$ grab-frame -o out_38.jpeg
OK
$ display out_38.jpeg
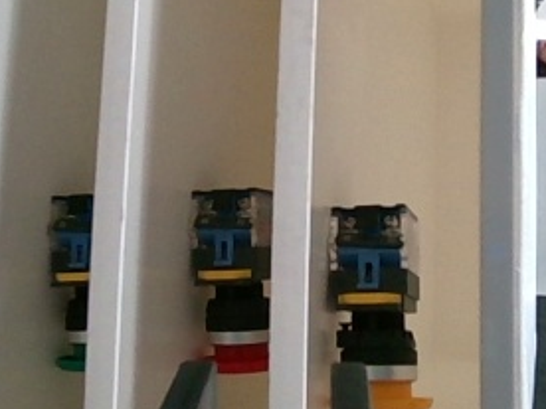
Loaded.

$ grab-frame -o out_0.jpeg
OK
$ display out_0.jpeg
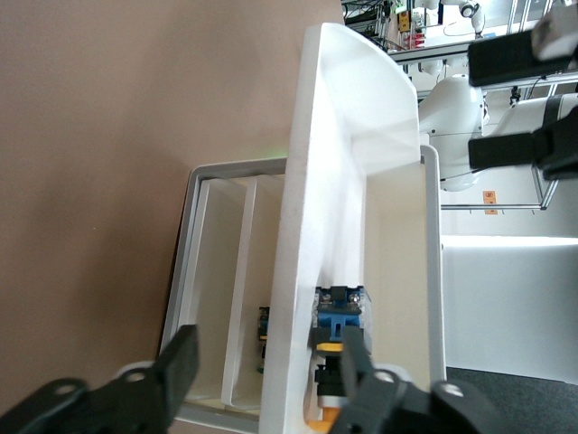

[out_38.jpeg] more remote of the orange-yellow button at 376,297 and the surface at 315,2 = The orange-yellow button at 376,297.
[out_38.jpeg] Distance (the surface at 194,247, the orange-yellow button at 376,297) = 8.4 centimetres.
